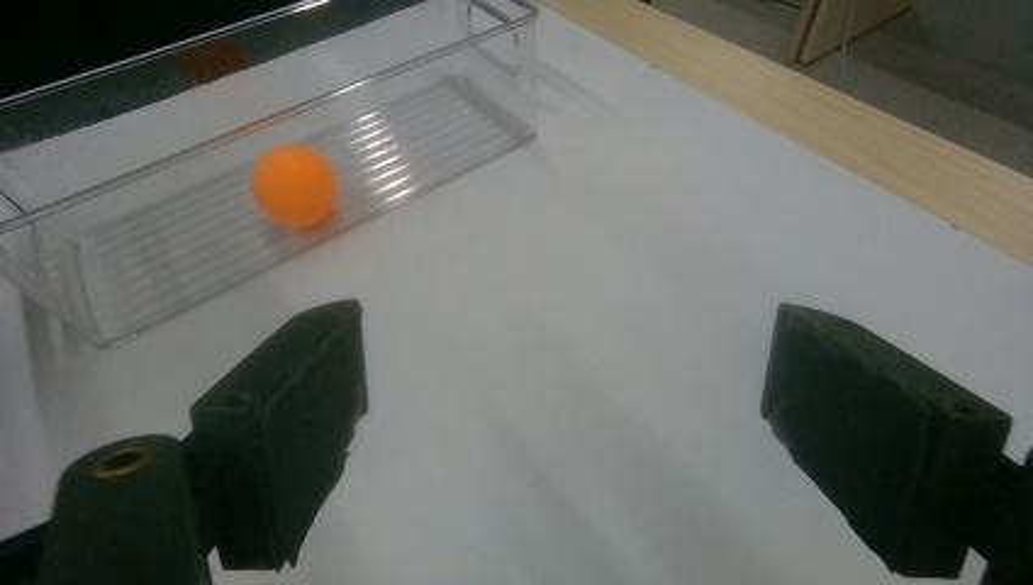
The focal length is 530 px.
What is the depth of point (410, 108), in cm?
34.0
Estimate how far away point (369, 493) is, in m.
0.19
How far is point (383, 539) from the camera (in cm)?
18.4
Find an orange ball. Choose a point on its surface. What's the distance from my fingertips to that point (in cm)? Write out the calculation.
Where the fingertips would meet: at (557, 323), depth ≈ 11.2 cm
Orange ball: at (291, 174), depth ≈ 25.1 cm
Ahead = object depth − fingertip depth = 25.1 − 11.2 = 13.9 cm
Right of the fingertips ≈ -11.5 cm
Down from the fingertips ≈ -6.3 cm
Distance = √(ahead² + right² + down²) = √(13.9² + (-11.5)² + (-6.3)²) = 19.1 cm
